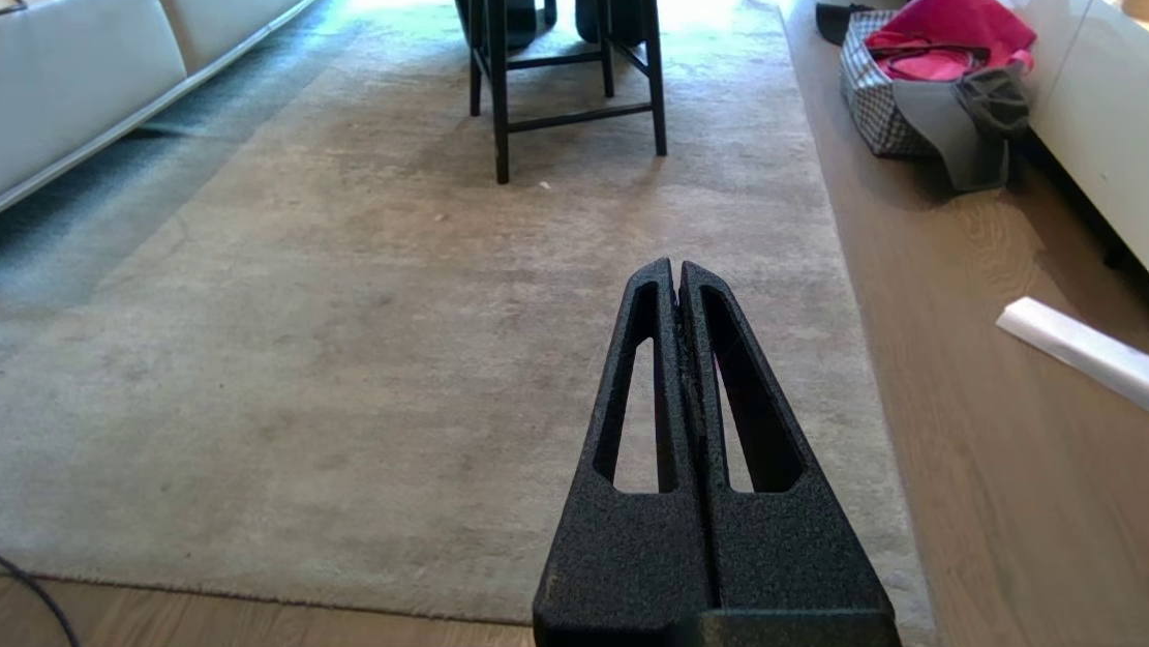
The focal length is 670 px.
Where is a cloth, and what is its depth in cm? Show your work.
Position in the image: (955, 33)
Endpoints: (881, 27), (1029, 27)
Apparent span = 1029 − 881 = 148 px
True span ≈ 37.7 cm
Distance = focal length × true span / apparent span = 670 × 37.7 / 148 = 170.7 cm
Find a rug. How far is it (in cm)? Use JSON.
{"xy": [283, 320], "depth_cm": 118.4}
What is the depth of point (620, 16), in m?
2.093
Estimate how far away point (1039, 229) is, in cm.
142.0
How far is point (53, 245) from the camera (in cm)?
133.6
